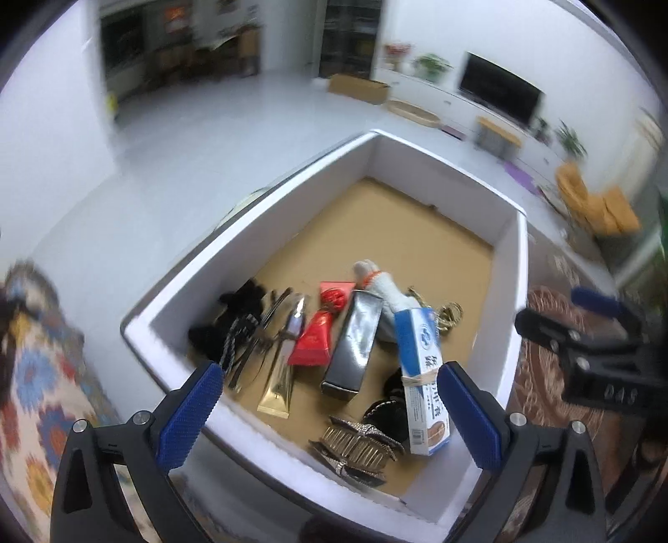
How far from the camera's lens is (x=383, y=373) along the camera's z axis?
0.298 meters

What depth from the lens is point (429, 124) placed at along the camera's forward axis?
2086 millimetres

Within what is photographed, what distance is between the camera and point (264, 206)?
28.9 cm

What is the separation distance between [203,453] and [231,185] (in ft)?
4.351

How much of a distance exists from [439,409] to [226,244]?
27.6cm

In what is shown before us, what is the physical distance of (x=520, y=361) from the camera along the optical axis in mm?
302

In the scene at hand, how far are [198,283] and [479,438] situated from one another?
26.6cm

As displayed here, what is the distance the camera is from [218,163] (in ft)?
4.673

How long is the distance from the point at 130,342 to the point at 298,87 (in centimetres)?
346.6

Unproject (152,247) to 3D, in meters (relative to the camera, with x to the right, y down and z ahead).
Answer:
(-0.853, -0.216, 1.035)

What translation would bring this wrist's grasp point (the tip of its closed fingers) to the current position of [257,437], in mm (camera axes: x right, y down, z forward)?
(-51, 72, 33)

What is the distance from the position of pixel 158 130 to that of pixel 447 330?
278.0 centimetres

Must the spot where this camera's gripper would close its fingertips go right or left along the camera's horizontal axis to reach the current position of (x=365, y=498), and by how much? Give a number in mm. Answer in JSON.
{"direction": "right", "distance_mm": 28}

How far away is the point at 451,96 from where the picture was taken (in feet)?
6.415

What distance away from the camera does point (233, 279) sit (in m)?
0.304

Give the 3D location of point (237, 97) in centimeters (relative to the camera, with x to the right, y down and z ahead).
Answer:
(-102.4, -220.8, 219.2)

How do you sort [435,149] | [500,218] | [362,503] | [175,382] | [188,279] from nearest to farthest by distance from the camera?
[362,503] → [175,382] → [188,279] → [500,218] → [435,149]

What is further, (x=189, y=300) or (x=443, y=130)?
(x=443, y=130)

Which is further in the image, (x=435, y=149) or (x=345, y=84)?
(x=345, y=84)

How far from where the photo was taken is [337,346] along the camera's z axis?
25.4 cm

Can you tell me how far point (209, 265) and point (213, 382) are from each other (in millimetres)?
181

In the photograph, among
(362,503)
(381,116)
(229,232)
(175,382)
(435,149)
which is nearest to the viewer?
(362,503)

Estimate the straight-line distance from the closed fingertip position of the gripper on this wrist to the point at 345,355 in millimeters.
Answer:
124

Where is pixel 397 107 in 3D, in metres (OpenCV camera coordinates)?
(0.749, -1.969, 2.176)

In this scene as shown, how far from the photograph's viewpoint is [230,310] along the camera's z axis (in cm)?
28.8

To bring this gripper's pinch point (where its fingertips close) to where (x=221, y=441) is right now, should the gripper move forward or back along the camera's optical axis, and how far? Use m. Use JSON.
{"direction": "forward", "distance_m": 0.029}

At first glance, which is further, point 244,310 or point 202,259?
point 244,310
